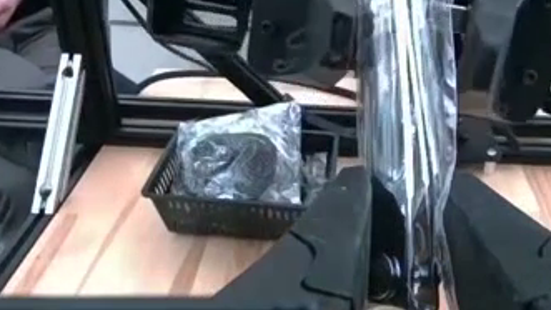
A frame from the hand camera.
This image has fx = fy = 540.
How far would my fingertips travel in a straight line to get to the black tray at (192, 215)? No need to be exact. My estimate: 0.38m.
